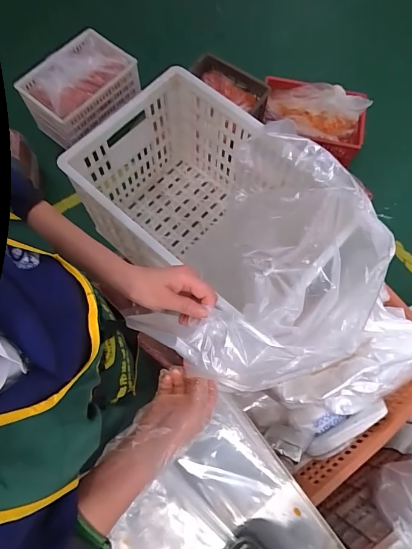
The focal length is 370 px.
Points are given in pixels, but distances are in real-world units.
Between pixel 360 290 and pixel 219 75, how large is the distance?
1.12 metres

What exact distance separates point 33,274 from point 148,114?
1.719ft

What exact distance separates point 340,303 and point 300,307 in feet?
0.25

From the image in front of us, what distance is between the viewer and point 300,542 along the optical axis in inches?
23.46

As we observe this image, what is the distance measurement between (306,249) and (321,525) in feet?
1.47

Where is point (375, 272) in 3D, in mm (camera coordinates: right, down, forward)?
(249, -3, 547)

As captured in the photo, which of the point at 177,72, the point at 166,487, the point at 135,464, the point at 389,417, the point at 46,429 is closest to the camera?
the point at 46,429

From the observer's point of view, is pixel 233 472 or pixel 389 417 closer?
pixel 233 472

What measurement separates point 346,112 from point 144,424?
1.49m

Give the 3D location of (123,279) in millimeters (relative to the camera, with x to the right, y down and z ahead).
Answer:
(-103, 6, 468)

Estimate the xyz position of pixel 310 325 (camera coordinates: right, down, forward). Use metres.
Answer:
(0.152, 0.073, 0.539)

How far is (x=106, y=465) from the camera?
0.44m

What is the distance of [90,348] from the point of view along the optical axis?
34.7cm

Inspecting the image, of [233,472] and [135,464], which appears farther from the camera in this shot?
[233,472]

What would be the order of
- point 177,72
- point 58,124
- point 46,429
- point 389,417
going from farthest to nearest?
point 58,124 > point 389,417 > point 177,72 > point 46,429

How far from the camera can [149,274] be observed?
0.46 metres

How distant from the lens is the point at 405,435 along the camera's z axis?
1.08 meters

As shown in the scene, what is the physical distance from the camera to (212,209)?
0.91 metres

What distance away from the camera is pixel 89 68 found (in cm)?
156.5

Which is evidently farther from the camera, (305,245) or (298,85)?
(298,85)

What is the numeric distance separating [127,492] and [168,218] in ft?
1.98

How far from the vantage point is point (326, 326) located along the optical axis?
1.744 ft

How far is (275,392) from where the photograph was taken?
0.77m
